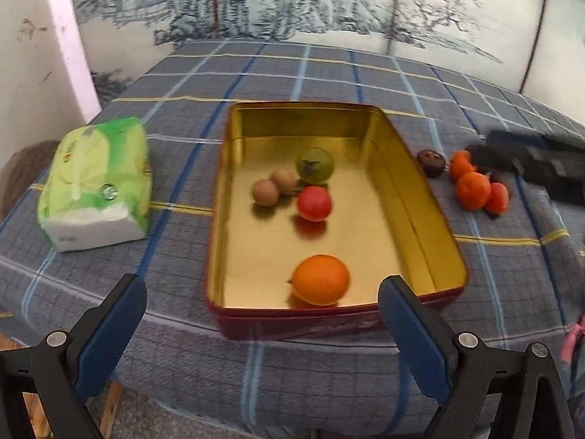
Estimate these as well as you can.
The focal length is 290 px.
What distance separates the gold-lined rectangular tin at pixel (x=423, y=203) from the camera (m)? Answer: 0.23 m.
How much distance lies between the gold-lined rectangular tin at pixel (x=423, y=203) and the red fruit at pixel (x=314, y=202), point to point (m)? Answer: 0.10 m.
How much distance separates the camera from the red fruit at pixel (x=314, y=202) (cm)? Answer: 24 cm.
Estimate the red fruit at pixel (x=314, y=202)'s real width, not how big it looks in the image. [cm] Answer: 3 cm.
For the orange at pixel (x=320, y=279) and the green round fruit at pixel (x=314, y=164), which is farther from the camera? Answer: The green round fruit.
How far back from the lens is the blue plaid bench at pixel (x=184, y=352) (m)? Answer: 0.18 m.
